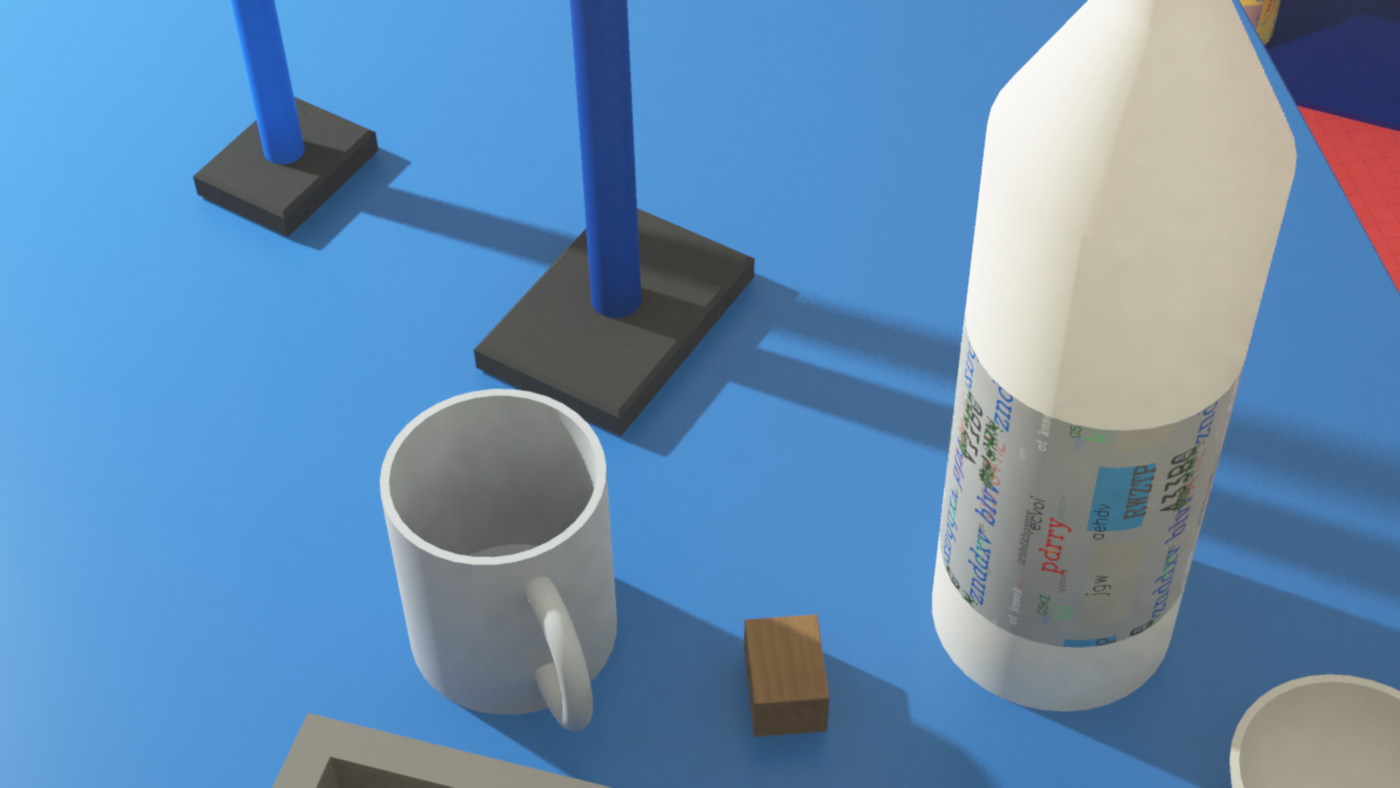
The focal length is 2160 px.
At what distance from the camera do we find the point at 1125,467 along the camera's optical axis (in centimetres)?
66.4

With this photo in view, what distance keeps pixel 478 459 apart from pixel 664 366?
11.4 centimetres

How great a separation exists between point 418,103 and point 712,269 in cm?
18.2

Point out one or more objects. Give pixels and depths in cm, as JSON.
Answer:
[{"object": "block", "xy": [786, 675], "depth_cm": 75.3}]

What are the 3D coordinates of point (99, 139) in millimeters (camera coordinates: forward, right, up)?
(972, -271, 115)

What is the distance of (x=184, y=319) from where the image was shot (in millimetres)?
899

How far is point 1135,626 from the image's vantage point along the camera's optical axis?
73.6 cm

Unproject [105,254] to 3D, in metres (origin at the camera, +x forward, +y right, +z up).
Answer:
(0.924, -0.255, 0.060)

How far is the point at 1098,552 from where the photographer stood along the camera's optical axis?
0.697 metres

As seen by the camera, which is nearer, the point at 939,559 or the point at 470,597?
the point at 470,597

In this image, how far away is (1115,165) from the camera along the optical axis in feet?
1.925

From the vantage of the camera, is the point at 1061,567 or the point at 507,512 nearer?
the point at 1061,567

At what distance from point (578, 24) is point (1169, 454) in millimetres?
260

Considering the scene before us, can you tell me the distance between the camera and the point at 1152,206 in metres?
0.588

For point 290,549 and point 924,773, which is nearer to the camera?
point 924,773

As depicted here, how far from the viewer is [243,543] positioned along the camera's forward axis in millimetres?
821

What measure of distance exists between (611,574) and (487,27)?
1.173 feet

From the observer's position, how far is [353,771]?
622 millimetres
